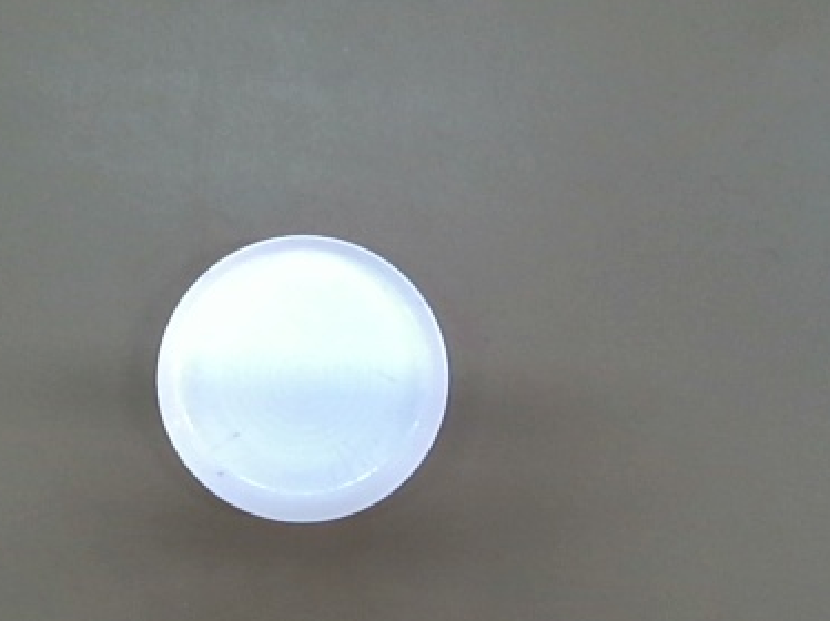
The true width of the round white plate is 0.186 m.
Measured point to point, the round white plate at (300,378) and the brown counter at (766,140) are 0.335 m apart.
